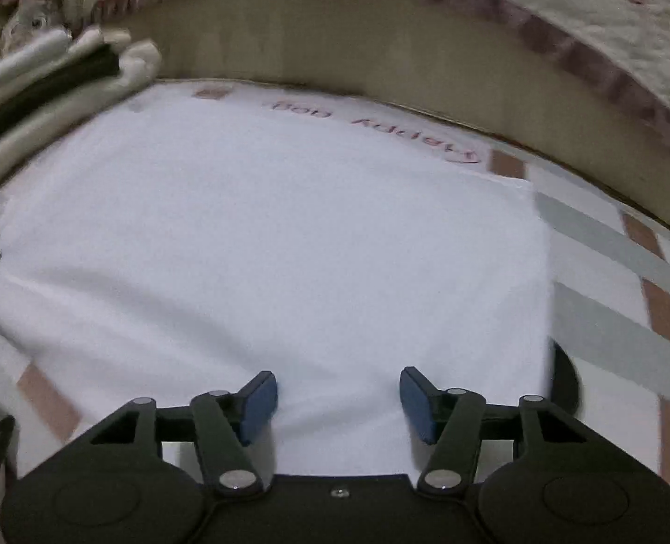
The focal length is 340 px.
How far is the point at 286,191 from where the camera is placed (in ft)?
0.79

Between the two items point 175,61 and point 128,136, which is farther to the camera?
point 175,61

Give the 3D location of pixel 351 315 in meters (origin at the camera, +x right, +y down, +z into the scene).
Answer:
(0.008, 0.021, 0.167)

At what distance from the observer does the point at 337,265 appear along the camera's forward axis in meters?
0.19

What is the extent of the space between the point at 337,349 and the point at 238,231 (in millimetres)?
106

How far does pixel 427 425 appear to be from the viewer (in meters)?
0.09

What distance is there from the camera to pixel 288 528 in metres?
0.04

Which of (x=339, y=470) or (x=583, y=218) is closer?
(x=339, y=470)

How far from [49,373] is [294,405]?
5.45 inches

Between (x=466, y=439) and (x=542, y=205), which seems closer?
(x=466, y=439)

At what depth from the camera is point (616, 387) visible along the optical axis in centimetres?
14.5

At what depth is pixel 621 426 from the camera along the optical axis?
0.13 metres

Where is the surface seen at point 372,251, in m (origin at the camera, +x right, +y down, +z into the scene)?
(0.021, -0.012, 0.196)

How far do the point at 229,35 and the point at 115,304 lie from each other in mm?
508

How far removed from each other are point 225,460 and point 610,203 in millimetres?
417

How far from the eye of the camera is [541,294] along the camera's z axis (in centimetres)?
18.2

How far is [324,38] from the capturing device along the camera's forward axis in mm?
411

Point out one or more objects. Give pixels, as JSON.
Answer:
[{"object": "patterned quilt", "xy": [624, 47]}]
